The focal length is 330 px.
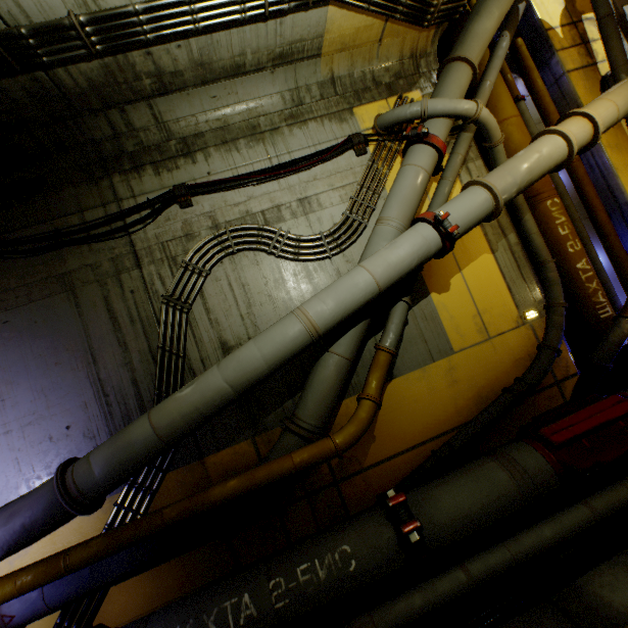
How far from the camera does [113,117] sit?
4828mm

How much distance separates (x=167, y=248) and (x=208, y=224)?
725 mm

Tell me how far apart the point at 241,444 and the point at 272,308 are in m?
2.03

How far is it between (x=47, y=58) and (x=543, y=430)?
24.5ft

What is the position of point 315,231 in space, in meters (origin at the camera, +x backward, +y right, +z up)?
(-5.26, 0.01, 1.34)

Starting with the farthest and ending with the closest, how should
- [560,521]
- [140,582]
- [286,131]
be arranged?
[286,131] → [140,582] → [560,521]

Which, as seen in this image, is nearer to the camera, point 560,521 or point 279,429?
point 560,521

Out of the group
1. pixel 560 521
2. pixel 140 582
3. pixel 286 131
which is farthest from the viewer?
pixel 286 131

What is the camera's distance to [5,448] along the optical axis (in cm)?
437

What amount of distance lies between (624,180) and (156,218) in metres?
8.26

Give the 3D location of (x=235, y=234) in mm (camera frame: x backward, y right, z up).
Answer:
(-5019, -1220, 1233)

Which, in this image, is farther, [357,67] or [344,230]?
[357,67]

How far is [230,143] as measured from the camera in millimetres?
5289

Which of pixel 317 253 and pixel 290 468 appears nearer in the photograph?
pixel 290 468

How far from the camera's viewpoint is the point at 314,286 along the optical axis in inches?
203

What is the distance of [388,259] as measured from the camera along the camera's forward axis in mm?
4050

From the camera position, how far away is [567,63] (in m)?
6.27

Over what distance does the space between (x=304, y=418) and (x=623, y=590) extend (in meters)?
3.24

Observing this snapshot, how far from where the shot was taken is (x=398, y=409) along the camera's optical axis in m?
5.05

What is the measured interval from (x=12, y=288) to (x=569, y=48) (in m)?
10.5

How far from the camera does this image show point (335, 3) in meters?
4.45

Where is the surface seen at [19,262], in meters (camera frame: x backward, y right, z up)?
(-4.69, -4.29, 0.74)

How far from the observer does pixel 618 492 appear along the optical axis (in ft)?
11.7
